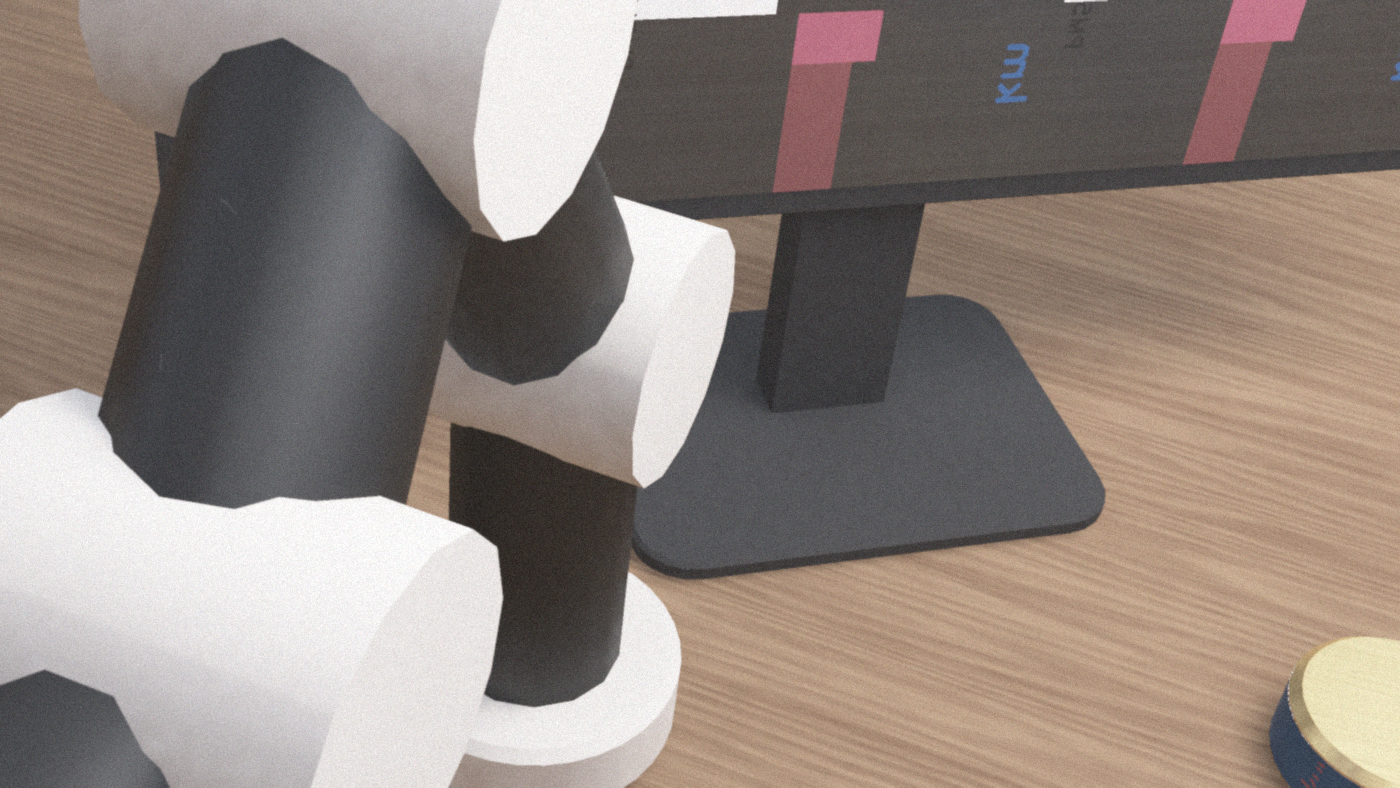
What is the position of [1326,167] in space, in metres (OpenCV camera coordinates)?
(0.282, -0.102, 0.832)

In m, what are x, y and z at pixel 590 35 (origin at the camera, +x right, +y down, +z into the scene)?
(-0.024, -0.080, 0.413)

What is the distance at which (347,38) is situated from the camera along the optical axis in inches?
14.53

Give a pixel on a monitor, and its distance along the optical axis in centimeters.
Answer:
(853, 198), 77.0 centimeters

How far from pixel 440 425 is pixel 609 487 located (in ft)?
0.784

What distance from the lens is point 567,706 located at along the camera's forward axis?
66.9cm

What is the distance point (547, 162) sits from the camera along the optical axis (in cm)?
41.2

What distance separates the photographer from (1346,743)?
0.694 meters

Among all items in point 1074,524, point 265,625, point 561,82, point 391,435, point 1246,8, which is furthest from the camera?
point 1074,524

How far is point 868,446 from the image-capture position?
83.9cm

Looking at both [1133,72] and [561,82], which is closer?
[561,82]

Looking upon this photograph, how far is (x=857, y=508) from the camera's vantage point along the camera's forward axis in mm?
805

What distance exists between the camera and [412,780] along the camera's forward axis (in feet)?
1.246

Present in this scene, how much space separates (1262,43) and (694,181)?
0.814ft

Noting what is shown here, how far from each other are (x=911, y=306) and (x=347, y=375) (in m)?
0.590

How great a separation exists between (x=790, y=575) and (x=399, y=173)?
17.24 inches

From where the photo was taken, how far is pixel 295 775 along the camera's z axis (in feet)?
1.074

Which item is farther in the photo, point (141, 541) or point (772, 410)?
point (772, 410)
